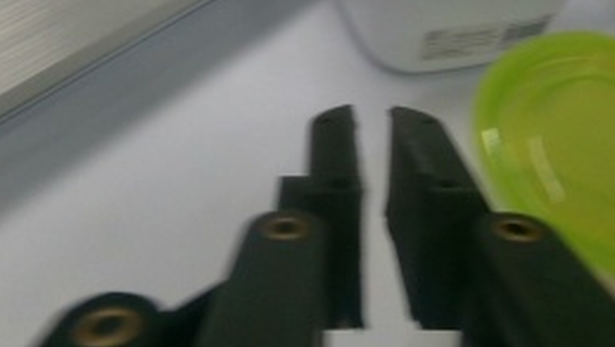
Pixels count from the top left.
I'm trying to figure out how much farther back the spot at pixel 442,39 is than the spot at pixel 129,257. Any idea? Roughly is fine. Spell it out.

Four centimetres

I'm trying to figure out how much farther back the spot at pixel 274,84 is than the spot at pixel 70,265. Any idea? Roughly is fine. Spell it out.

Six centimetres

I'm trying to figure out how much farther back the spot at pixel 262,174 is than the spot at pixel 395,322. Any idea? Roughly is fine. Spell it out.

Four centimetres

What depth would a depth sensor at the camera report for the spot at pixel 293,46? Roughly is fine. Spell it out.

Twenty-seven centimetres

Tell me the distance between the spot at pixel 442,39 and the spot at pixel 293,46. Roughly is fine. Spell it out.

Eight centimetres

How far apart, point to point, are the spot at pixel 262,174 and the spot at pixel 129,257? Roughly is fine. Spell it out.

Six centimetres

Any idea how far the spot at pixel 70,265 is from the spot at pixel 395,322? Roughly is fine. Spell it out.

Twelve centimetres

